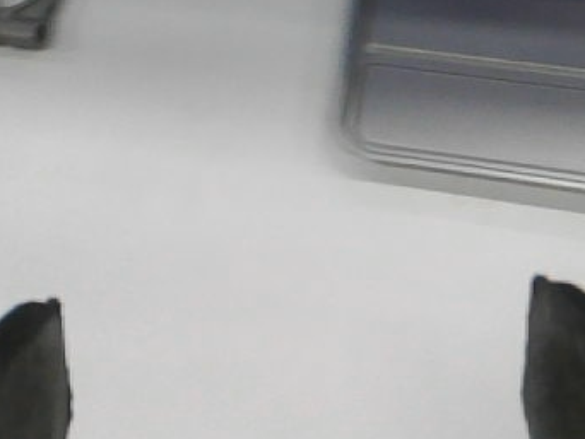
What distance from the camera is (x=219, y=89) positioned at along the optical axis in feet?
1.147

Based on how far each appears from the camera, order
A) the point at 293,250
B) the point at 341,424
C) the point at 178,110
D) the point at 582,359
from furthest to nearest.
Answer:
the point at 178,110 → the point at 293,250 → the point at 341,424 → the point at 582,359

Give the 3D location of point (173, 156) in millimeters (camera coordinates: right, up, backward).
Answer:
(-48, 26, -341)

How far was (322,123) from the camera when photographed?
0.341 metres

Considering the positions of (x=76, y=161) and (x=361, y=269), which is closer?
(x=361, y=269)

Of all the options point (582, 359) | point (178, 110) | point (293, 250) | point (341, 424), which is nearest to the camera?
point (582, 359)

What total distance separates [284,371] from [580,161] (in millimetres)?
137

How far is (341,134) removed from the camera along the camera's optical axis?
13.29 inches

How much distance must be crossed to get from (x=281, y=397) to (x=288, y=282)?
41mm

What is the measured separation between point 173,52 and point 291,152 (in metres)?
0.071

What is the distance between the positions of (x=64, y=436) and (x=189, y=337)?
20.0 cm

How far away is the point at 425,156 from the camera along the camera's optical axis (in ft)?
1.076

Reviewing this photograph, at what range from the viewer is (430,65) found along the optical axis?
0.343 m

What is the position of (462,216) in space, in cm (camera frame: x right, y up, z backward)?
(6.5, 0.2, -32.3)

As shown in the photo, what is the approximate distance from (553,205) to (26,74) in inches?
8.82

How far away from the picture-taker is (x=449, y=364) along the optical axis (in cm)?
30.6

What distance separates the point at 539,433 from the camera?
0.115 metres

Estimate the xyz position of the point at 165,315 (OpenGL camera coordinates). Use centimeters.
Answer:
(-4.8, -3.5, -32.0)

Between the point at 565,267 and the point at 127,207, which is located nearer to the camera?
the point at 565,267

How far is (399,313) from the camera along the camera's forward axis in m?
0.313

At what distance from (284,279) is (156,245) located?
0.170 ft

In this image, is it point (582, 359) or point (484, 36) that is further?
point (484, 36)

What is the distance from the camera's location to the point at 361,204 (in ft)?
1.076
